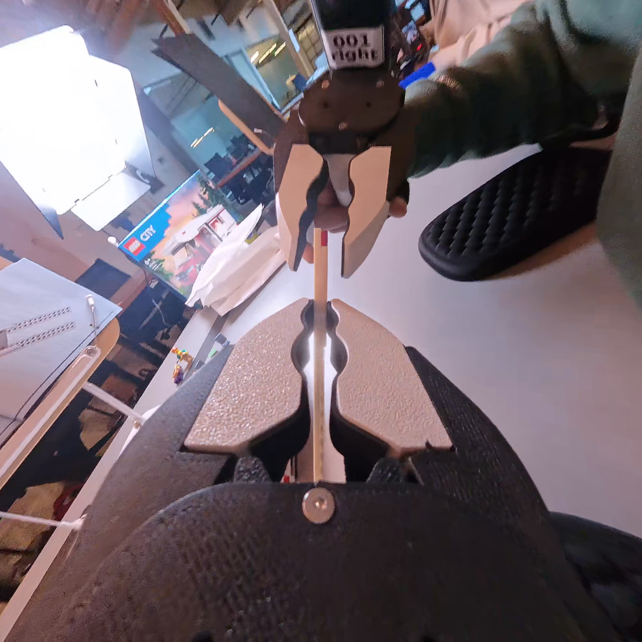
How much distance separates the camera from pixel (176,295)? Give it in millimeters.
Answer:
703 mm
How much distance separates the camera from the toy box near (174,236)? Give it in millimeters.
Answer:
642 mm
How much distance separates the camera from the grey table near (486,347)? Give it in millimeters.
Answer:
223 mm
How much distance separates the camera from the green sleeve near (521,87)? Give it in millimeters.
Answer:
255 mm
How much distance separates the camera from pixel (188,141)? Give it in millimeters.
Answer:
4654 mm
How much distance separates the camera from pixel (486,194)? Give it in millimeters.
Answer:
310 mm
